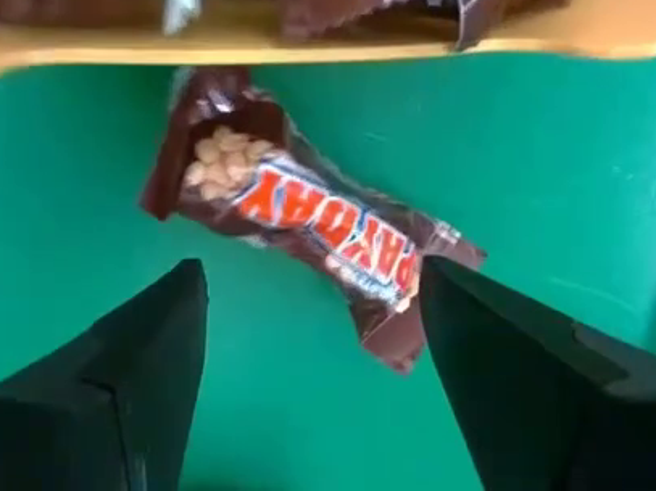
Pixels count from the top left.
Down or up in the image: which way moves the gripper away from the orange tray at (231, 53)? down
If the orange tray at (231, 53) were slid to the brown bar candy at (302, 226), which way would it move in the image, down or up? down
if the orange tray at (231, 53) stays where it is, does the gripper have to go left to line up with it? yep
